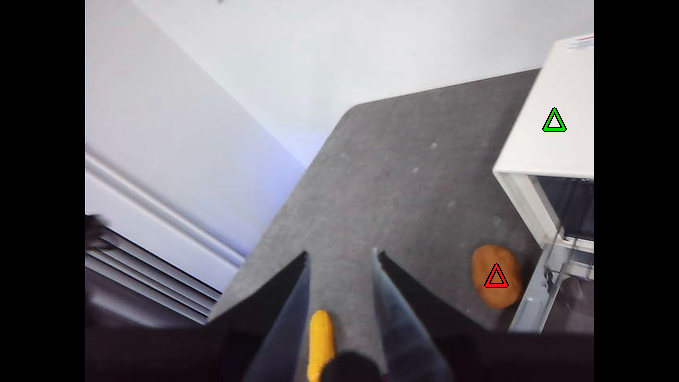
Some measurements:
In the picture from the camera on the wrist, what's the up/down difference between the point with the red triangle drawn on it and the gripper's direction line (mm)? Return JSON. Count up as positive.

{"up_mm": -198}

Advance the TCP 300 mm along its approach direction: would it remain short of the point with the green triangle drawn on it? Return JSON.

{"answer": false}

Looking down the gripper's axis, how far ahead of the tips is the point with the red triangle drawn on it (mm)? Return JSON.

{"answer_mm": 275}

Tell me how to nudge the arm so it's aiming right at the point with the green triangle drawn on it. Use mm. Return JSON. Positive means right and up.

{"right_mm": 213, "up_mm": 6}

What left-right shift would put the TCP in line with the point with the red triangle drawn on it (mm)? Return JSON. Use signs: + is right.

{"right_mm": 194}

